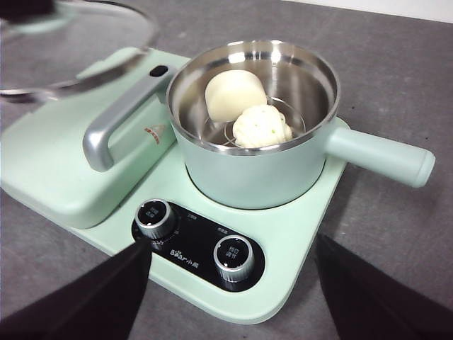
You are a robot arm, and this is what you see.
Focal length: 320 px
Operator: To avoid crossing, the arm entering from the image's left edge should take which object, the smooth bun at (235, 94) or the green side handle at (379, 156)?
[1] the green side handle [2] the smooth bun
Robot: 2
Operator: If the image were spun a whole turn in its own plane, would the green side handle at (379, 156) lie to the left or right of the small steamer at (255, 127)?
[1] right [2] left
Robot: 1
